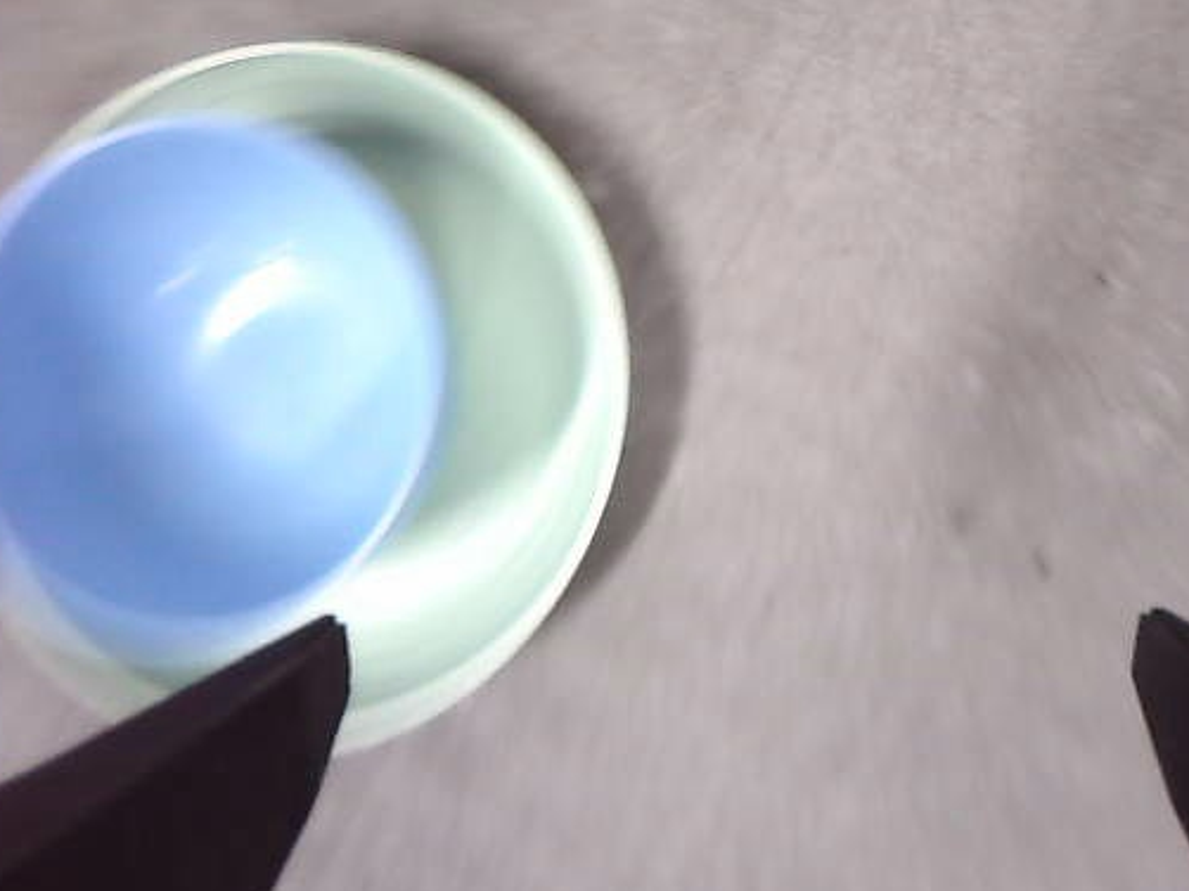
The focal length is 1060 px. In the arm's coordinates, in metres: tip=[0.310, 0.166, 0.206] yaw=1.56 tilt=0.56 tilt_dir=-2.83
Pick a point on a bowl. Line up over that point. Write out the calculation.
Bowl: pixel (209, 328)
Spot straight below the gripper: (864, 596)
Error right in the picture ≈ -0.190 m
Error up in the picture ≈ 0.075 m
Picture right, in the arm's axes = (cos(yaw), sin(yaw)) = (cos(1.56), sin(1.56)) = (0.011, 1.000)
Picture up, in the arm's axes = (-sin(yaw), cos(yaw)) = (-1.000, 0.011)
Move = error right × picture right + error up × picture up = -0.190 × (0.011, 1.000) + 0.075 × (-1.000, 0.011) = (-0.077, -0.189) m
Target = tip + move = (0.310, 0.166) + (-0.077, -0.189) = (0.233, -0.023) m
Distance to move = √((-0.077)² + (-0.189)²) = 0.204 m
Already lined up (within 0.02 m)? 0.204 ≥ 0.02, so no
